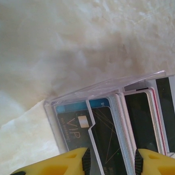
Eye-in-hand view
lens-to-credit cards @ <146, 121> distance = 15 cm
the dark card @ <72, 129> from gripper fingertips = 6 cm
L/R of the credit cards @ <146, 121> w.r.t. gripper = right
